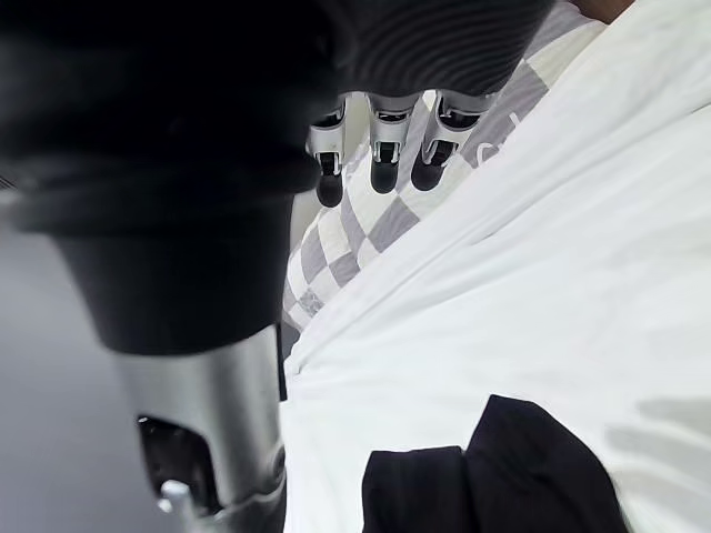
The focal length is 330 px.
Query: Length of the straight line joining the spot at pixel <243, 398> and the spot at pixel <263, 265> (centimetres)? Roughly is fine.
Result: 3 cm
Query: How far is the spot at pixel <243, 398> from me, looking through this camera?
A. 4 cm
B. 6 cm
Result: B
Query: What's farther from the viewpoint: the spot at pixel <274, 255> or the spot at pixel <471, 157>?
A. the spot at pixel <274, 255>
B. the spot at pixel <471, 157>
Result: B
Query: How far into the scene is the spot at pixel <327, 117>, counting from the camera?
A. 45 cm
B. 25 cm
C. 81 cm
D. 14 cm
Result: D
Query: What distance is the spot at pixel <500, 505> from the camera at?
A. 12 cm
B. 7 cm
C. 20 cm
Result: A
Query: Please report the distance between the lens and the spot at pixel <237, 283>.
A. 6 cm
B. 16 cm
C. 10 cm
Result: A
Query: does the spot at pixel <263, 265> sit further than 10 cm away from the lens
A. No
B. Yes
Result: A
